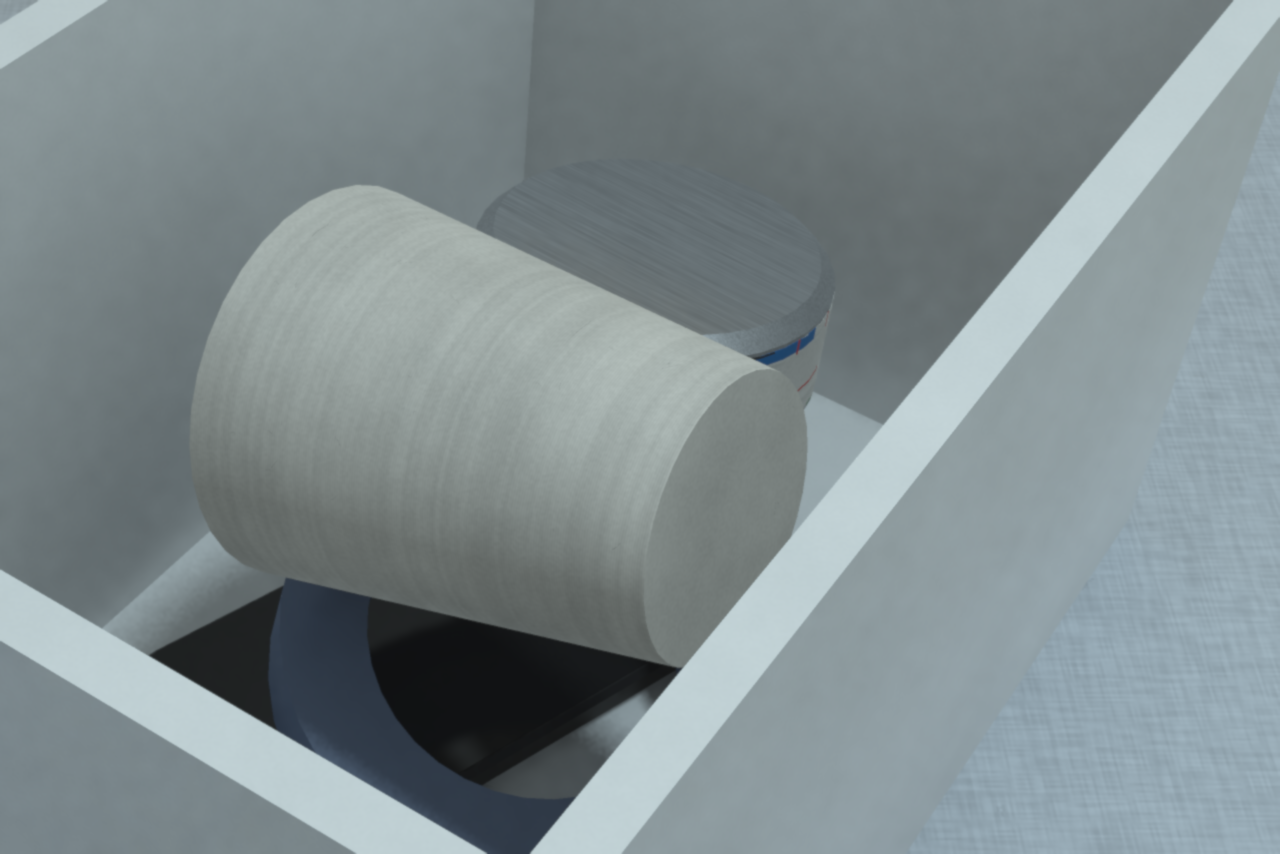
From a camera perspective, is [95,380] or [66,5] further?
[95,380]

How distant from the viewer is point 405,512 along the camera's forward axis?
0.423 m

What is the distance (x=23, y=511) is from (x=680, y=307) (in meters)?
0.151

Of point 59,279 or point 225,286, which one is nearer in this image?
point 59,279

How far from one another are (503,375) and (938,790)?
169 millimetres

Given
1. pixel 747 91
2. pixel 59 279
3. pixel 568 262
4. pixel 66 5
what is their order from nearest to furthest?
pixel 66 5 → pixel 59 279 → pixel 568 262 → pixel 747 91

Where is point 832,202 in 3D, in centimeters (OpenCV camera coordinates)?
(5.0, -5.8, 58.2)

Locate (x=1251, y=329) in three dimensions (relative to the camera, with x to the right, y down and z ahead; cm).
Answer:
(18.0, -2.9, 66.6)

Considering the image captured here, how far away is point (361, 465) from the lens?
424mm

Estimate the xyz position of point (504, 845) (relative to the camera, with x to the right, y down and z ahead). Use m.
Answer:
(-0.028, 0.088, 0.474)

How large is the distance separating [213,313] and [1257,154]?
36.7 cm

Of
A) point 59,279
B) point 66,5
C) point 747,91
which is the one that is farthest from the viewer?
point 747,91

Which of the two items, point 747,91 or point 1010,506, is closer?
point 1010,506

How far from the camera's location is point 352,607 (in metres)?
0.491

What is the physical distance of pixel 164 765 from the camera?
1.046ft

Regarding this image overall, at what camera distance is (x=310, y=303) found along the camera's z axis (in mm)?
433

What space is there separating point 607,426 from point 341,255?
6.9 cm

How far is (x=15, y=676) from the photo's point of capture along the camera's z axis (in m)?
0.328

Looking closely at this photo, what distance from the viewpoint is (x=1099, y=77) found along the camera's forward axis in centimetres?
51.8

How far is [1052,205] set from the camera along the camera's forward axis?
54.5cm

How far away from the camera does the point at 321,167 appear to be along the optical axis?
54.0 cm

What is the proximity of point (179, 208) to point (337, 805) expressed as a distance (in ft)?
0.720

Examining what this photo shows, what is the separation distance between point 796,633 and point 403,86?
0.260m
